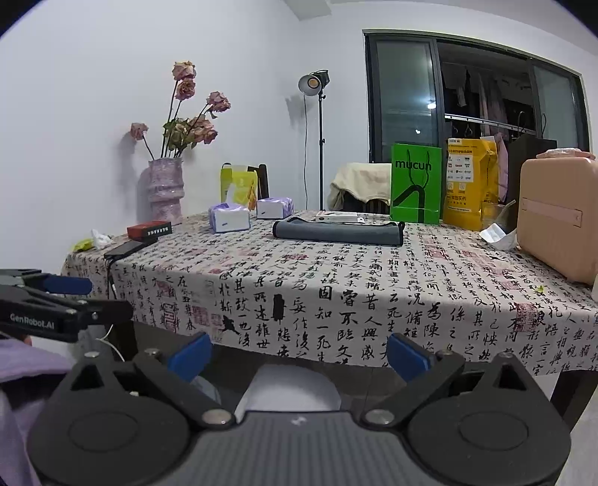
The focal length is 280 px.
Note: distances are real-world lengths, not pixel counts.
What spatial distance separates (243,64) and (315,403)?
174.2cm

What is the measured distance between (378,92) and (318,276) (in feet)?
7.89

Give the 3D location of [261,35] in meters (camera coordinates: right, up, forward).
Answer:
(-0.276, 1.627, 1.412)

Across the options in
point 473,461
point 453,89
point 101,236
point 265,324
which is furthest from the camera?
point 453,89

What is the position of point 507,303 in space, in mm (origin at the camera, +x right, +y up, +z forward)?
(280, -47, 299)

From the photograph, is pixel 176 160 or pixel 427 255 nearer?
pixel 427 255

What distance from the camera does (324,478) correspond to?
0.126 ft

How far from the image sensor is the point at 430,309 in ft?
1.08

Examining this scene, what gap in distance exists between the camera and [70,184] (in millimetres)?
585

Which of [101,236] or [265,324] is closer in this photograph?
[265,324]

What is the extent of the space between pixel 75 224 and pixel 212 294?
1.978ft

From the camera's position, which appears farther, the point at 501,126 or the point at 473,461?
the point at 501,126

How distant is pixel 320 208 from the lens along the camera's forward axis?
7.416 ft

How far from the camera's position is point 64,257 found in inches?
23.74

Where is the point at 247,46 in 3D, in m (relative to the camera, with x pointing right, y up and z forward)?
(-0.335, 1.395, 1.302)

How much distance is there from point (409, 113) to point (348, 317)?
2.45m

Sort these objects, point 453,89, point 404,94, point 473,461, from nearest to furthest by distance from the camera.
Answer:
1. point 473,461
2. point 404,94
3. point 453,89

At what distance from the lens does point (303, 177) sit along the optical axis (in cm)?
218.0

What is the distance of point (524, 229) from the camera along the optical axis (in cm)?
51.8

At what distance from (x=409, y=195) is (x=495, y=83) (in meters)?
3.38

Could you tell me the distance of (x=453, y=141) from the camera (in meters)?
0.76

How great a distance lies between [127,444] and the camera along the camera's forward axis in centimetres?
3.9

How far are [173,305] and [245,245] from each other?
21.0 cm
